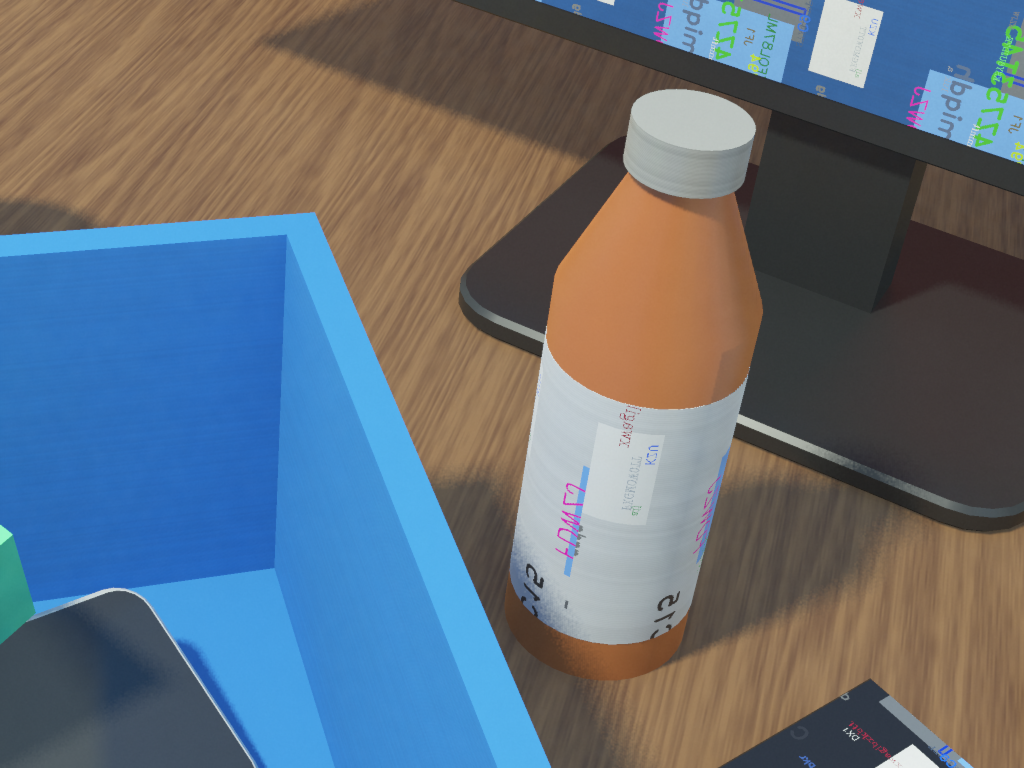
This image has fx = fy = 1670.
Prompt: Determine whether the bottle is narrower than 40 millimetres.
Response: no

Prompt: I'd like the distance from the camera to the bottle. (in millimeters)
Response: The distance between the camera and the bottle comes out to 416 millimetres.

